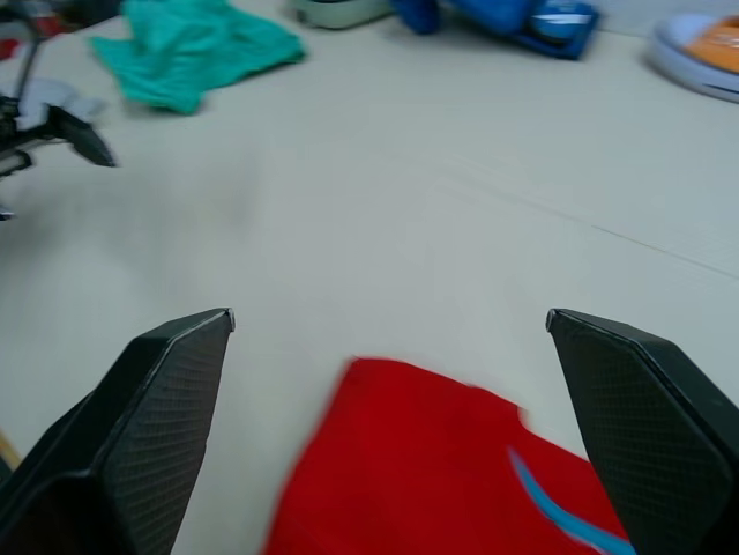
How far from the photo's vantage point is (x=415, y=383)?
26.8cm

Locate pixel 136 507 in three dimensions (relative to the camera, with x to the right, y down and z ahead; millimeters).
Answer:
(-31, 31, 60)

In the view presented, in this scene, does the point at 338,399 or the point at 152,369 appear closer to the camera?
the point at 152,369

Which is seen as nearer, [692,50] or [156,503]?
[156,503]

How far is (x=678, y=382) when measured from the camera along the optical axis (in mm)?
65

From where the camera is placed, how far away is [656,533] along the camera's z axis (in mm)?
67

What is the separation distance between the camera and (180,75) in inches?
22.63

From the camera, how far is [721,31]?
1.586 feet

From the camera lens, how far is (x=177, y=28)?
1.878ft

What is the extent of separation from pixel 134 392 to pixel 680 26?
0.659 meters

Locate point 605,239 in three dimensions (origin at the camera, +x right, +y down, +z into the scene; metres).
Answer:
(0.186, -0.027, 0.353)

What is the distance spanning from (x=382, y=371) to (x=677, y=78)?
18.57 inches

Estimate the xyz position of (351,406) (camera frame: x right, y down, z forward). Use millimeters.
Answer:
(-10, 78, 267)

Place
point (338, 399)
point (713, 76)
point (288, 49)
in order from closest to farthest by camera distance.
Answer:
point (338, 399), point (713, 76), point (288, 49)

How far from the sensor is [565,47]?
0.549 metres

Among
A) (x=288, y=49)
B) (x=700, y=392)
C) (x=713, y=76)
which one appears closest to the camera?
(x=700, y=392)

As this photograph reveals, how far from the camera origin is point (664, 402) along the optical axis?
0.212 feet

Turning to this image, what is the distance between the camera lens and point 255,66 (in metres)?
0.621

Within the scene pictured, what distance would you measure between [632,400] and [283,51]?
67.3 cm

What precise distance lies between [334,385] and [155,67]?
49.9cm

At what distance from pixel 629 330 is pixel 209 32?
66.9cm

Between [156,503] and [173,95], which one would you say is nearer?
[156,503]

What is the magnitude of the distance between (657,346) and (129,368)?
3.27 inches
